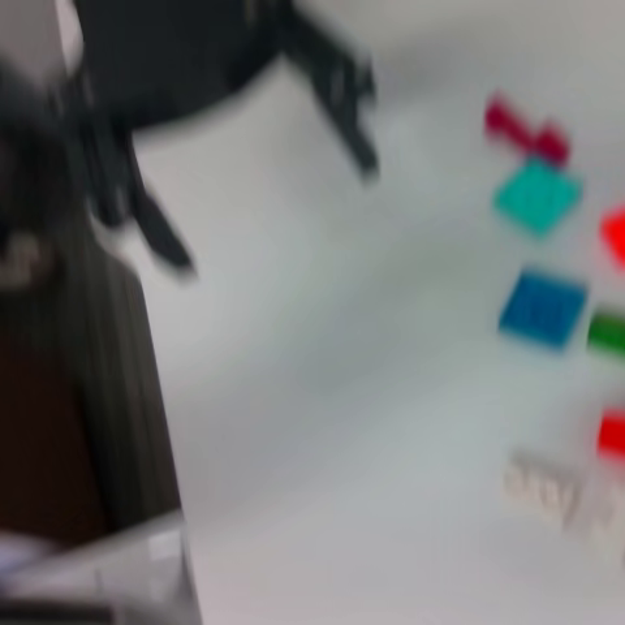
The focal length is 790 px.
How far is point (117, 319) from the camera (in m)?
1.370
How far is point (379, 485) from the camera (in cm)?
34.2
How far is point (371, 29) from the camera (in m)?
0.453
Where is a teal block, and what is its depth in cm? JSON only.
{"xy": [537, 198], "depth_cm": 37.1}
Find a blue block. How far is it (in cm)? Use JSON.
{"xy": [542, 311], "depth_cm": 34.6}
